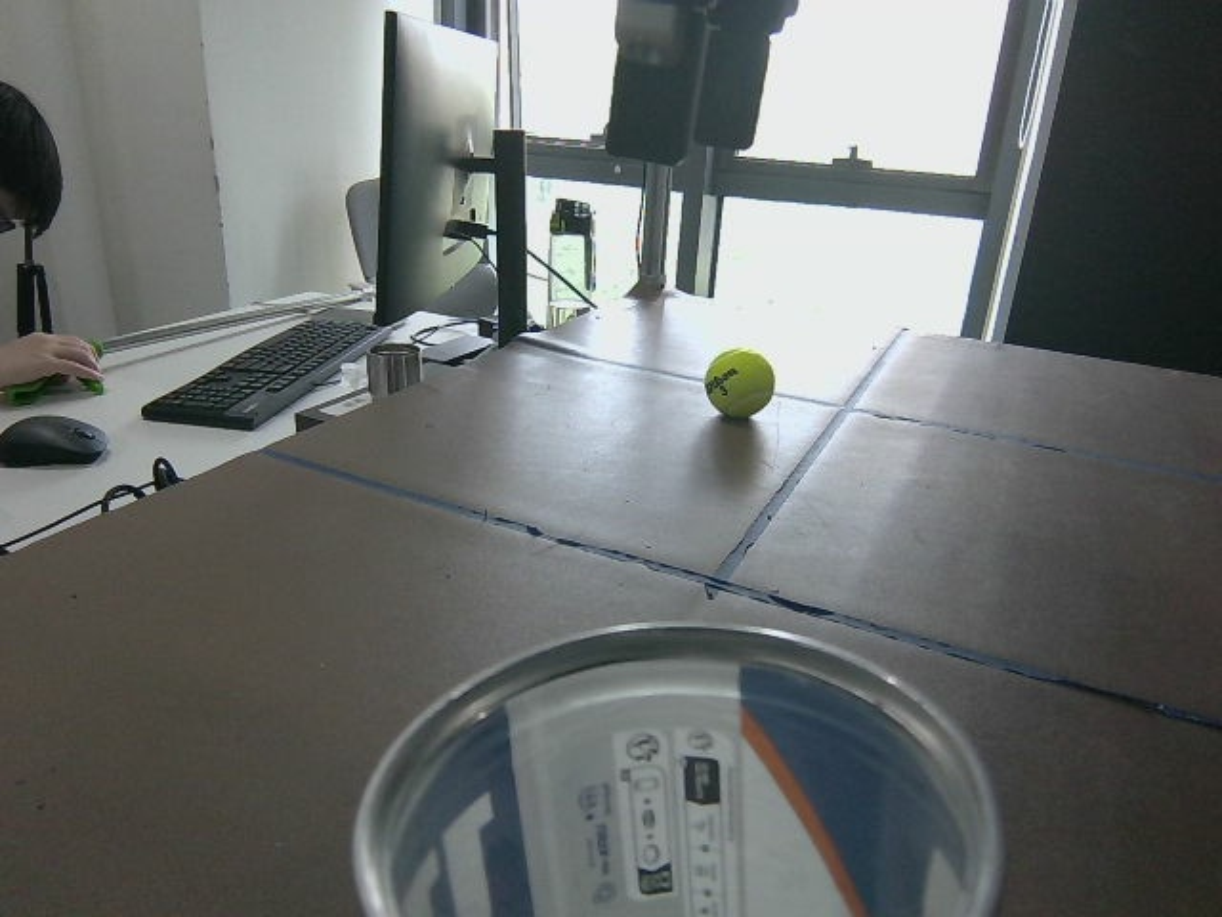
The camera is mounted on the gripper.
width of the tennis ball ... 65 mm
